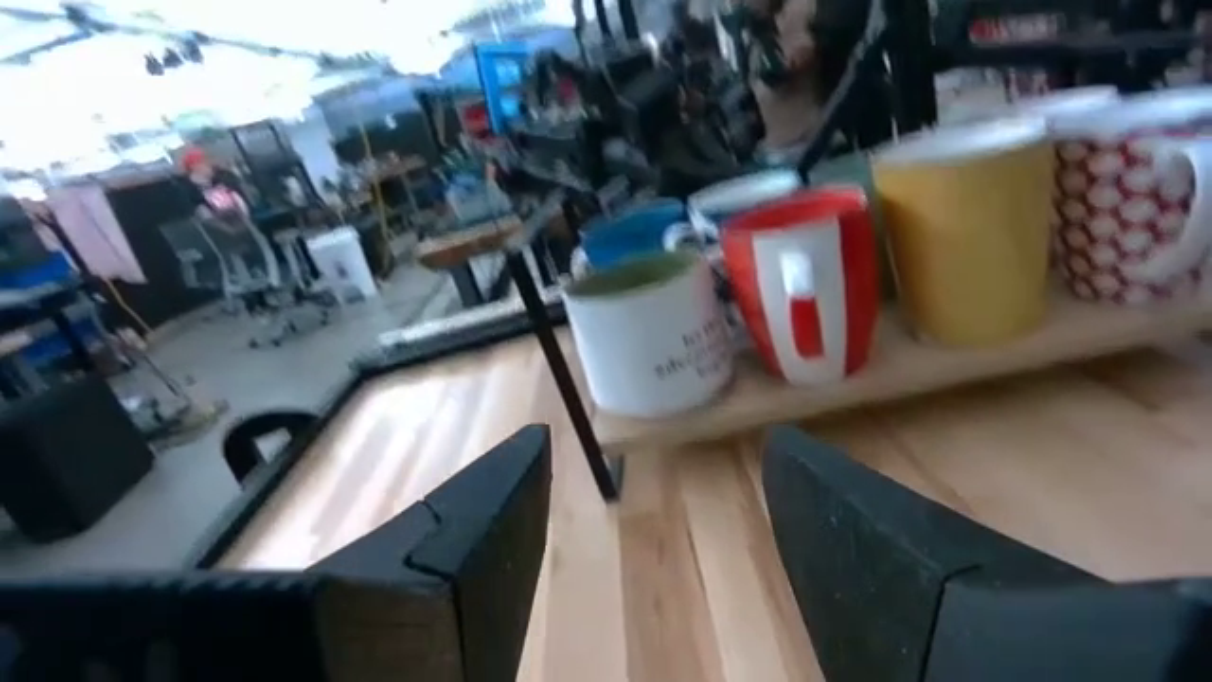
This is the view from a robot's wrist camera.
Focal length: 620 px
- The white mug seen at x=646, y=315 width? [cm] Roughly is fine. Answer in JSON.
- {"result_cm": 10}
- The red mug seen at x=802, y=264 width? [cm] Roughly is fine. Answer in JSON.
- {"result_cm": 8}
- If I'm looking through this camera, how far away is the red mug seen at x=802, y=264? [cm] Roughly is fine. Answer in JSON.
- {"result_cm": 33}
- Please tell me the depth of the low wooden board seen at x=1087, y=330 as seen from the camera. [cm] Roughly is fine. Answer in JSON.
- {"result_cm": 36}
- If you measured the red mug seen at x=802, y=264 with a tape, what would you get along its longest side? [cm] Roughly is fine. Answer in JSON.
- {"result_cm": 12}
